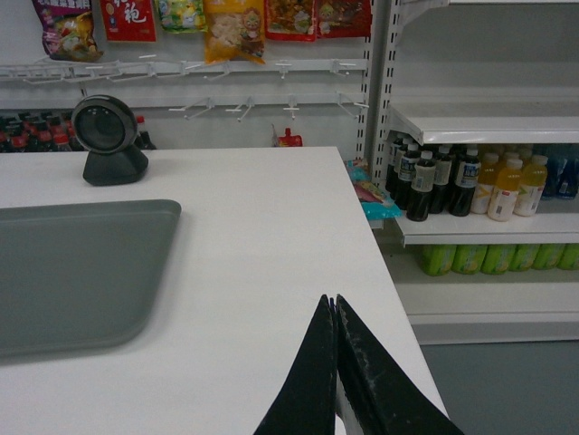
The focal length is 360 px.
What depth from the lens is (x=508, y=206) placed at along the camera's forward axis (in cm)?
106.9

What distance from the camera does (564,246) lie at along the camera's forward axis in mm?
1256

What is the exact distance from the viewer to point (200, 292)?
0.36 m

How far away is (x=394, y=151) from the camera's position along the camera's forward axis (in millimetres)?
1215

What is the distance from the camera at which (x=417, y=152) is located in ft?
3.56

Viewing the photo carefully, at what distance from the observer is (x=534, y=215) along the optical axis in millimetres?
1130

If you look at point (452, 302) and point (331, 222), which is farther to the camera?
point (452, 302)

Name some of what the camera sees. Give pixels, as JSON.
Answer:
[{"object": "side shelf", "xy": [479, 121]}]

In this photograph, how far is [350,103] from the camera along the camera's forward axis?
1191 mm

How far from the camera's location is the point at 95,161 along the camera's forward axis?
0.58 metres

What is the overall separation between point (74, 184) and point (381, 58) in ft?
3.14

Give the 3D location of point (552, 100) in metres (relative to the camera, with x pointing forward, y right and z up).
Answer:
(1.204, 0.857, 0.412)

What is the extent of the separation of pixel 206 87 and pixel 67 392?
3.399 feet

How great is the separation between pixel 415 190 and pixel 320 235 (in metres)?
0.69

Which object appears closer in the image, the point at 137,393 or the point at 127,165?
the point at 137,393

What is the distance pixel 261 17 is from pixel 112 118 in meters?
0.63

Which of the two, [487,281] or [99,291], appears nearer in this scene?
[99,291]

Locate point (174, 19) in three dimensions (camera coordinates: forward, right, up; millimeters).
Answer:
(1003, -340, 568)
